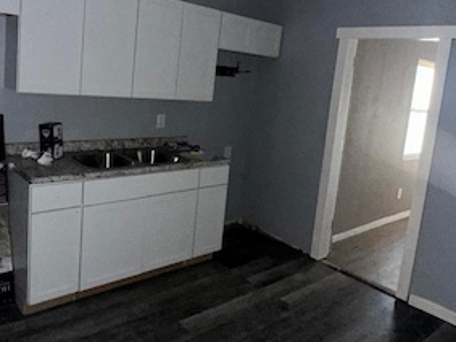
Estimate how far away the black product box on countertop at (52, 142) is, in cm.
287.1
